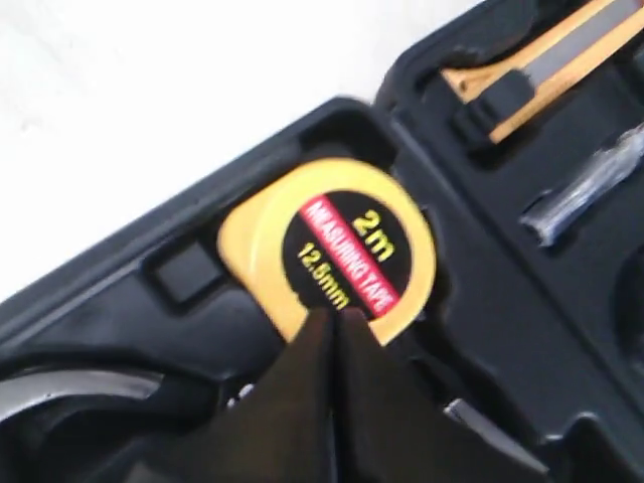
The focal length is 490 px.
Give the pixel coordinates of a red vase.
Not in view.

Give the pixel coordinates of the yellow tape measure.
327,247

